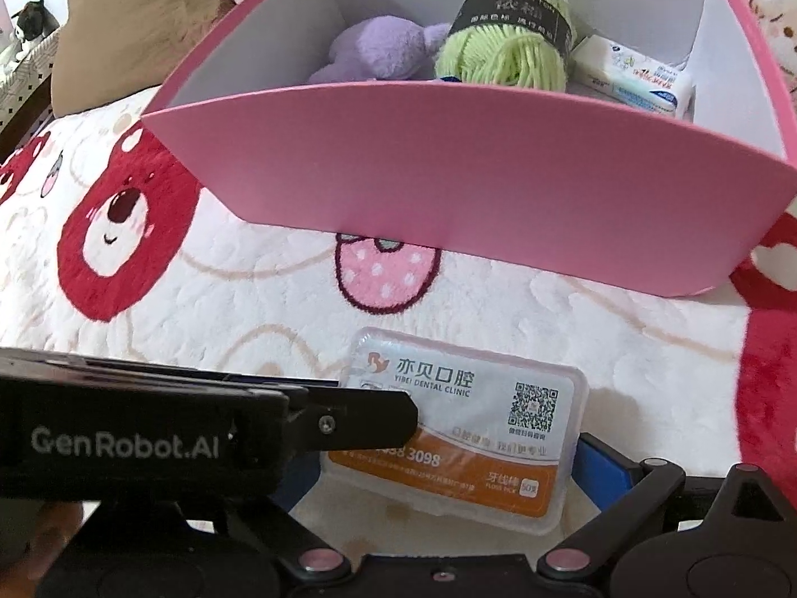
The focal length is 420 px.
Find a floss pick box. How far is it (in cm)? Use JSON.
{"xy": [457, 431], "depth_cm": 12.5}
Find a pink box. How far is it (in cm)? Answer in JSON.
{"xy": [477, 192], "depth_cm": 15.3}
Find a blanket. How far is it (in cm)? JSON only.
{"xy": [253, 304], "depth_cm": 21.4}
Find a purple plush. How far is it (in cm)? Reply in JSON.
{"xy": [382, 49], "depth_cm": 22.1}
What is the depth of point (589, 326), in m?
0.181
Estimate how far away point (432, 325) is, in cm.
19.3
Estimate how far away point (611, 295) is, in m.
0.185
